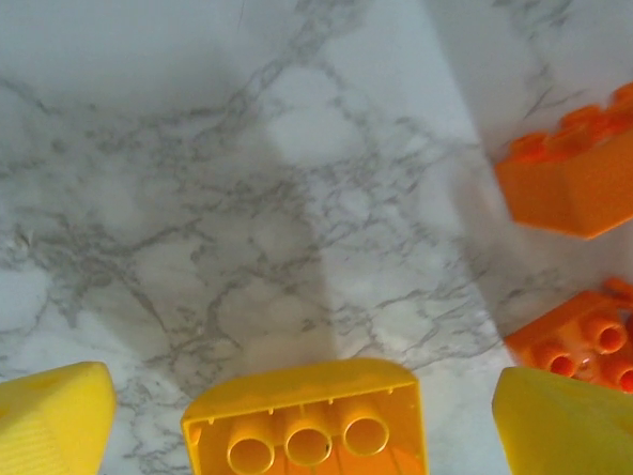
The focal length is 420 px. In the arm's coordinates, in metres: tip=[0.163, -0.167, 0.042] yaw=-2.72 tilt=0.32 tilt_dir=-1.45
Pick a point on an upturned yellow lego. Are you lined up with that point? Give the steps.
Upturned yellow lego: pixel (306, 439)
Where the gripper would land: (293, 328)
Gap right in the image ≈ 0.003 m
Gap up in the image ≈ -0.025 m
Image right, in the arm's axes = (cos(yaw), sin(yaw)) = (cos(-2.72), sin(-2.72)) = (-0.912, -0.409)
Image up, in the arm's axes = (-sin(yaw), cos(yaw)) = (0.409, -0.912)
Move = gap right · image right + gap up · image up = 0.003 · (-0.912, -0.409) + (-0.025) · (0.409, -0.912) = (-0.013, 0.022) m
Target = tip + move = (0.163, -0.167) + (-0.013, 0.022) = (0.150, -0.145) m
Distance to move = √((-0.013)² + 0.022²) = 0.026 m
Lined up (within 0.02 m)? 0.026 ≥ 0.02, so no
